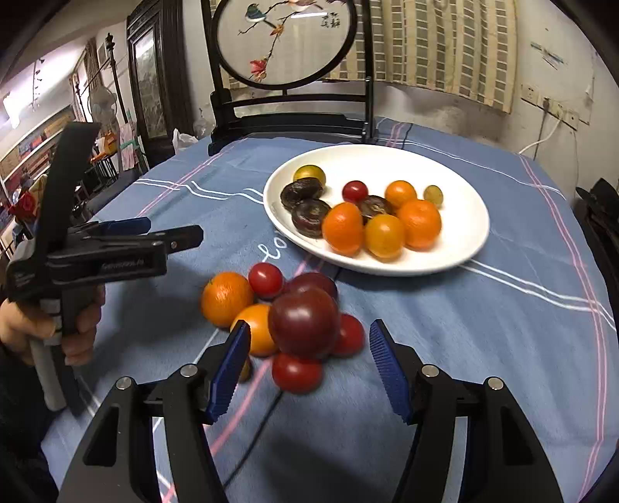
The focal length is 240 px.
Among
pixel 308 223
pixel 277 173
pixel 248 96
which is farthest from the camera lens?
pixel 248 96

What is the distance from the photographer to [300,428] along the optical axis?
4.85 inches

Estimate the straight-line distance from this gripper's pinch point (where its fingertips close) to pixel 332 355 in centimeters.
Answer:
4.2

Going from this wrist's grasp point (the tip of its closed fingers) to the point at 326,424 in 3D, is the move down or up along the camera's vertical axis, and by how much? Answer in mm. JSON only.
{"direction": "down", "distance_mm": 64}

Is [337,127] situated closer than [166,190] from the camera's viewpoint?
No

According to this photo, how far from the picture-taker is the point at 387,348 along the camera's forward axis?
93mm

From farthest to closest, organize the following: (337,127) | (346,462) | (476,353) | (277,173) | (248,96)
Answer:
(248,96)
(337,127)
(277,173)
(476,353)
(346,462)

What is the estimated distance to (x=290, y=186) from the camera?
23.4 centimetres

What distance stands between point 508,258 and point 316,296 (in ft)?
0.763

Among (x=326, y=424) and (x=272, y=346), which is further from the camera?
(x=272, y=346)

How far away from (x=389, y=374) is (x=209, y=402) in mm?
69

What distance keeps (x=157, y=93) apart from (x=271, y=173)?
1519 mm

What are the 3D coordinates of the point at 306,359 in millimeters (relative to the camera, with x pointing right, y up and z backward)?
(-2, -55, -129)

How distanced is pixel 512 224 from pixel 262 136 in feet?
1.733

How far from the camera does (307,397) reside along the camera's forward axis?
0.138 m

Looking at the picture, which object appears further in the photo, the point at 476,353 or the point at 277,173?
the point at 277,173

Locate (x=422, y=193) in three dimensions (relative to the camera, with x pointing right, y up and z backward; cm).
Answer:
(14.6, 9.1, -27.9)

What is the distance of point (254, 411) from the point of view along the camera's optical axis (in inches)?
5.19

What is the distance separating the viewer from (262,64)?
345 mm

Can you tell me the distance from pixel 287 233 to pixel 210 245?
105mm

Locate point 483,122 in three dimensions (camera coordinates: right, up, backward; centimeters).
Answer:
(73.9, 60.6, -68.7)

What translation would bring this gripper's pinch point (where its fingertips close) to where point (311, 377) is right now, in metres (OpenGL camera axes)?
(-0.001, -0.031, 0.000)

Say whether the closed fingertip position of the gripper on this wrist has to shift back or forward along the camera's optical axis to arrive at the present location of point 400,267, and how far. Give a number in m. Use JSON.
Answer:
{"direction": "forward", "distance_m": 0.033}

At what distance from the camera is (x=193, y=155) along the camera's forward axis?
0.472 meters

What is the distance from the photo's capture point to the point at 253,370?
0.153 m

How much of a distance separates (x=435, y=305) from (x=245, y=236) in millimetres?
199

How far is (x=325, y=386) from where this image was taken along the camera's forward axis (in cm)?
14.3
